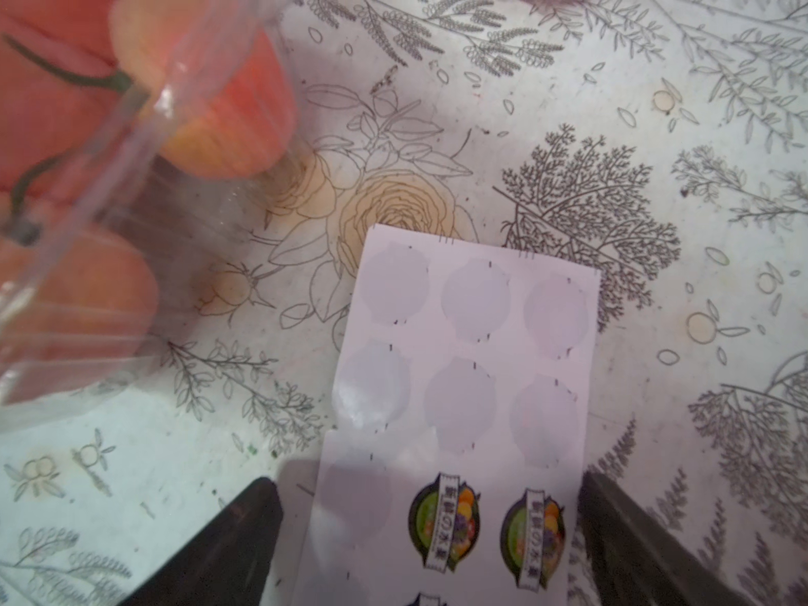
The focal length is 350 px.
**Question:** Can you confirm the jaws are lined up with the white sticker sheet located at 475,347 to within 2 centimetres? Yes or no?
**Answer:** No

**Question:** would 1 centimetre of forward travel leave the gripper short of the white sticker sheet located at 475,347
Yes or no?
**Answer:** Yes

